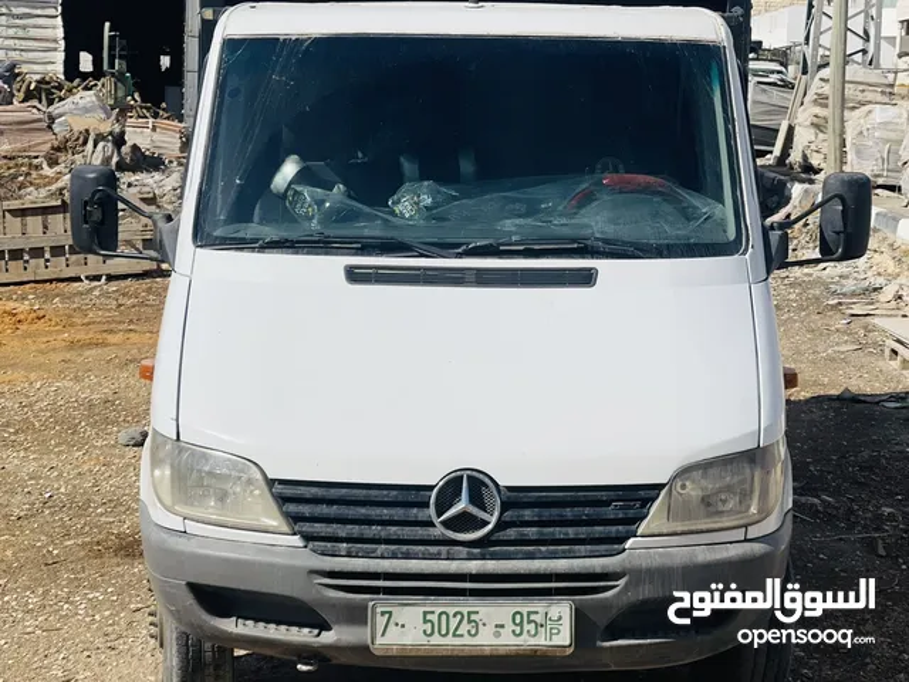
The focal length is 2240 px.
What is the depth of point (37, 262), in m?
21.49
